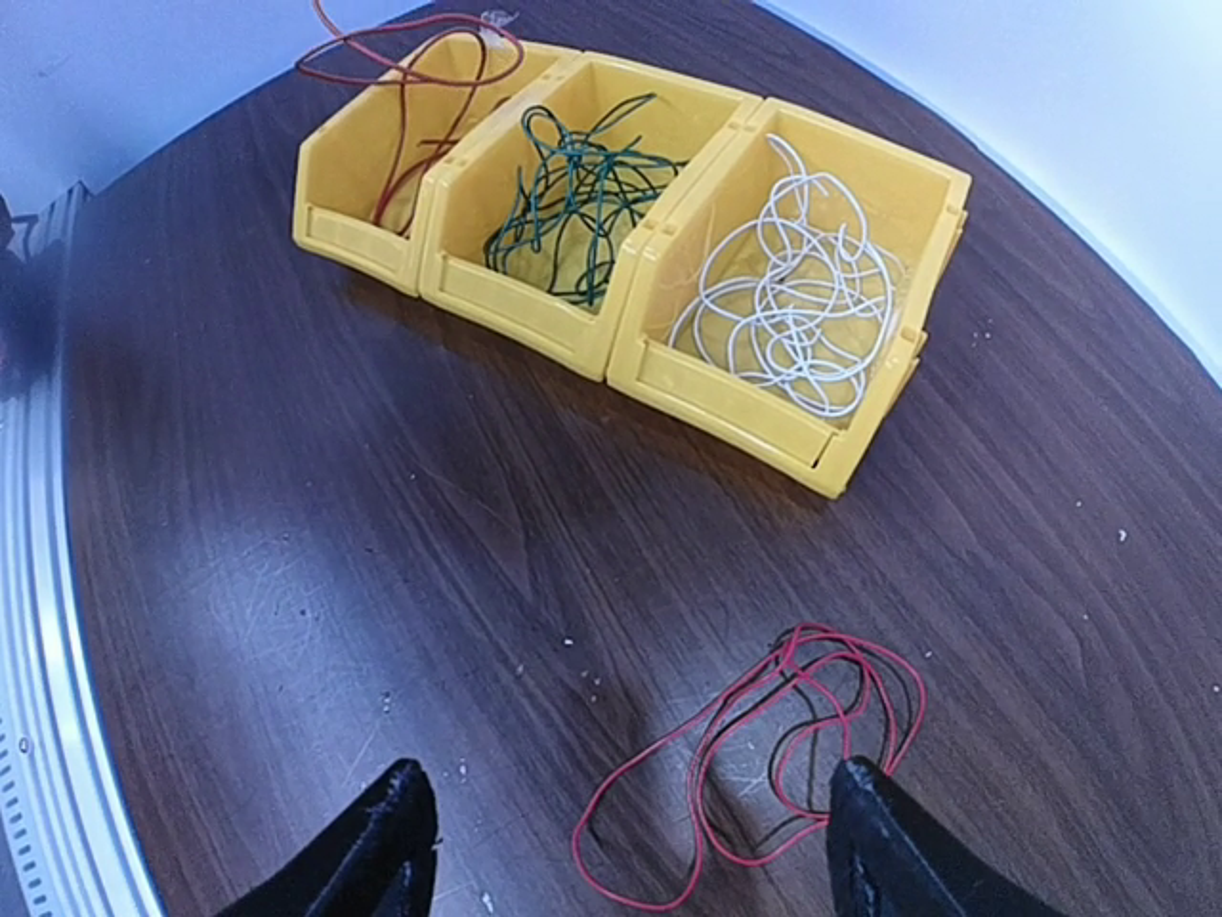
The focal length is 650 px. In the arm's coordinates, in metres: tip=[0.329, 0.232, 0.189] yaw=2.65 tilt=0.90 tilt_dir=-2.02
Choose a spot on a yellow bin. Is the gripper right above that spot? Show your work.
Yellow bin: pixel (913, 195)
Where the gripper would land: (658, 782)
Gap right in the picture ~ 0.148 m
Gap up in the picture ~ 0.262 m
Picture right, in the arm's axes = (cos(yaw), sin(yaw)) = (cos(2.65), sin(2.65)) = (-0.882, 0.472)
Picture up, in the arm's axes = (-sin(yaw), cos(yaw)) = (-0.472, -0.882)
Move = gap right * picture right + gap up * picture up = 0.148 * (-0.882, 0.472) + 0.262 * (-0.472, -0.882) = (-0.254, -0.161) m
Target = tip + move = (0.329, 0.232) + (-0.254, -0.161) = (0.075, 0.071) m
Distance to move = sqrt((-0.254)**2 + (-0.161)**2) = 0.301 m
Lined up (within 0.02 m)? 0.301 >= 0.02, so no
